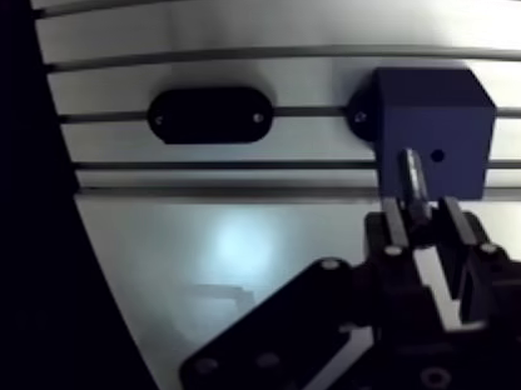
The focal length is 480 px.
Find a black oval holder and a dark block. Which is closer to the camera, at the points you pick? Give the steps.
Black oval holder: pixel (216, 115), depth ≈ 36.5 cm
Dark block: pixel (437, 106), depth ≈ 30.0 cm
Compare the depths: 30.0 < 36.5
Closer: dark block
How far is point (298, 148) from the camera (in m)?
0.397
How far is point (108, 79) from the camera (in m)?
0.364
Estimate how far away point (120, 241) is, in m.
0.441
